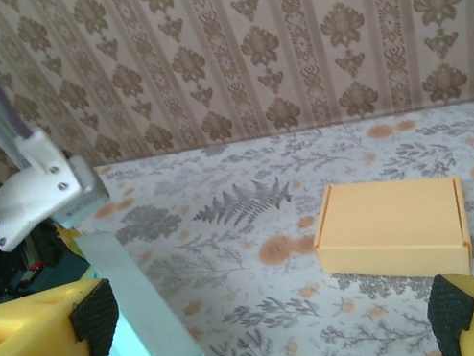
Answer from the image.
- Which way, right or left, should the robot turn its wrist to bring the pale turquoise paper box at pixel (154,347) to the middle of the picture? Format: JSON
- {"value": "left"}
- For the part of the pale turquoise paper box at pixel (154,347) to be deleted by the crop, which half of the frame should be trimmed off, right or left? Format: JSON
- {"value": "left"}
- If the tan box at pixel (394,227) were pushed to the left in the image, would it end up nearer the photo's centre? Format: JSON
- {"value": "yes"}
